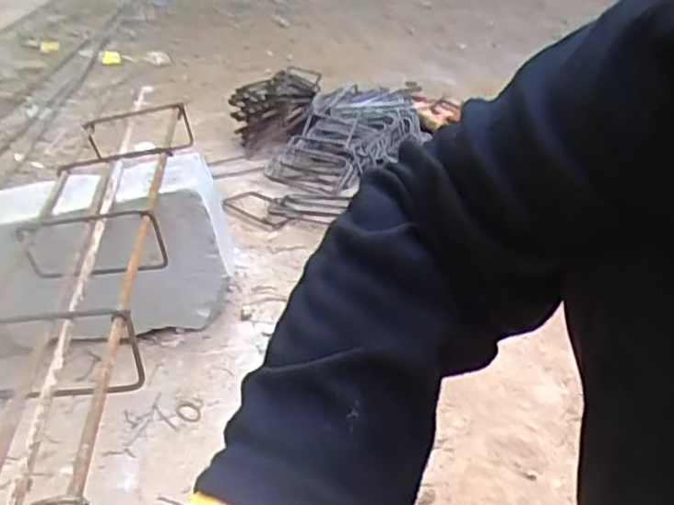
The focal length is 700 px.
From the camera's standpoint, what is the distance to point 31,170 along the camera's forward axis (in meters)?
1.424

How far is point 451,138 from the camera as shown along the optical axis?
0.309 meters

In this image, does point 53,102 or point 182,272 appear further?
point 53,102

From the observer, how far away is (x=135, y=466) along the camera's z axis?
672 millimetres

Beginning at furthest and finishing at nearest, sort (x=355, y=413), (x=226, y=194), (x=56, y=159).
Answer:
(x=56, y=159)
(x=226, y=194)
(x=355, y=413)

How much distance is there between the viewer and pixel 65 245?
71.7cm

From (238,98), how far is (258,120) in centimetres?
6.1

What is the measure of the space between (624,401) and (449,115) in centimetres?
114.6

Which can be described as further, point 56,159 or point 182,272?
point 56,159

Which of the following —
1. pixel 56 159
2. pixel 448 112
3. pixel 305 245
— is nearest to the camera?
pixel 305 245

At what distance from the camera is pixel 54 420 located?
73.4cm

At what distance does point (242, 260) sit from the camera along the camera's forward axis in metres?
0.990

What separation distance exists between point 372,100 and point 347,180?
0.211m

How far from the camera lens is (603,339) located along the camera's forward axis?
0.247 m

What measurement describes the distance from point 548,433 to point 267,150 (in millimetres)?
771

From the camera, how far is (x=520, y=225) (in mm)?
262

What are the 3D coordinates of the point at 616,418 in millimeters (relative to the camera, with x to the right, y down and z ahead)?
(103, 61, 257)

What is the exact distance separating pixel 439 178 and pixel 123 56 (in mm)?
2238

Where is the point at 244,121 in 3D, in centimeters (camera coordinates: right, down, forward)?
(-17.5, -24.9, 132.5)

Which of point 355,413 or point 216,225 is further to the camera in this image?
point 216,225

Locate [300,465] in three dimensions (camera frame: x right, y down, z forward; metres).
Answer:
(-0.014, 0.081, 0.267)

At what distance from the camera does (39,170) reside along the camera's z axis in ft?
4.707

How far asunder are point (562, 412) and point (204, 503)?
498mm
